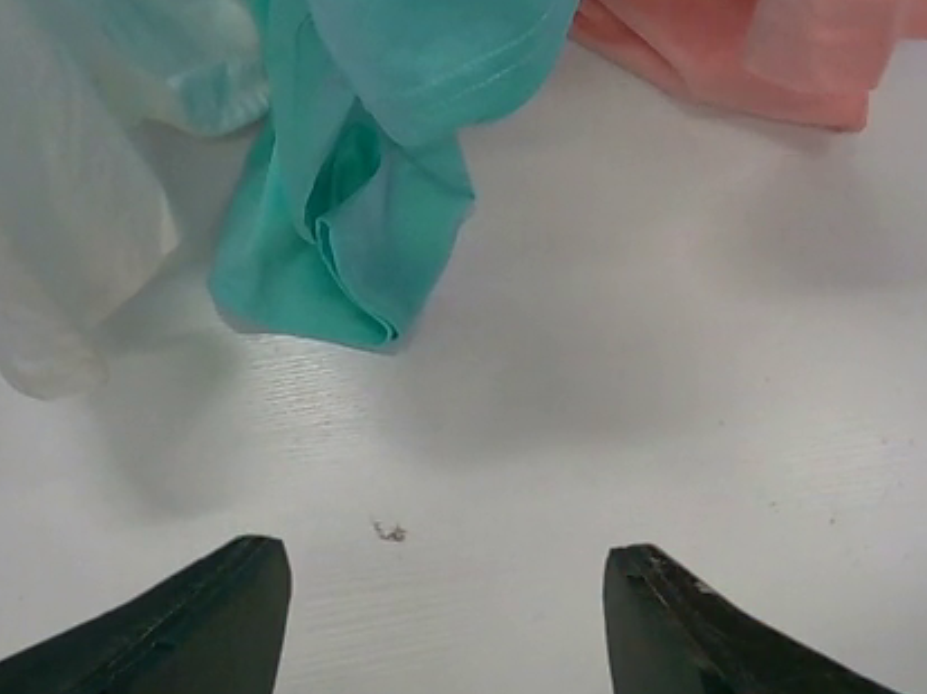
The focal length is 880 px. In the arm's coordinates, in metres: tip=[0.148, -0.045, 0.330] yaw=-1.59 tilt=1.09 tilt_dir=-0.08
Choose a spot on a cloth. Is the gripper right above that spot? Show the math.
Cloth: pixel (39, 27)
Where the gripper would land: (400, 608)
Gap right in the picture ~ -0.125 m
Gap up in the picture ~ 0.178 m
Picture right, in the arm's axes = (cos(yaw), sin(yaw)) = (cos(-1.59), sin(-1.59)) = (-0.019, -1.000)
Picture up, in the arm's axes = (-sin(yaw), cos(yaw)) = (1.000, -0.019)
Move = gap right * picture right + gap up * picture up = -0.125 * (-0.019, -1.000) + 0.178 * (1.000, -0.019) = (0.180, 0.122) m
Target = tip + move = (0.148, -0.045) + (0.180, 0.122) = (0.328, 0.077) m
Length of the move = sqrt(0.180**2 + 0.122**2) = 0.217 m
Lined up (within 0.02 m)? 0.217 >= 0.02, so no
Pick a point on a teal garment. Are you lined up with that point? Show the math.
Teal garment: pixel (417, 21)
Where the gripper would land: (400, 608)
Gap right in the picture ~ -0.005 m
Gap up in the picture ~ 0.157 m
Picture right, in the arm's axes = (cos(yaw), sin(yaw)) = (cos(-1.59), sin(-1.59)) = (-0.019, -1.000)
Picture up, in the arm's axes = (-sin(yaw), cos(yaw)) = (1.000, -0.019)
Move = gap right * picture right + gap up * picture up = -0.005 * (-0.019, -1.000) + 0.157 * (1.000, -0.019) = (0.157, 0.002) m
Target = tip + move = (0.148, -0.045) + (0.157, 0.002) = (0.305, -0.043) m
Length of the move = sqrt(0.157**2 + 0.002**2) = 0.157 m
Lined up (within 0.02 m)? 0.157 >= 0.02, so no
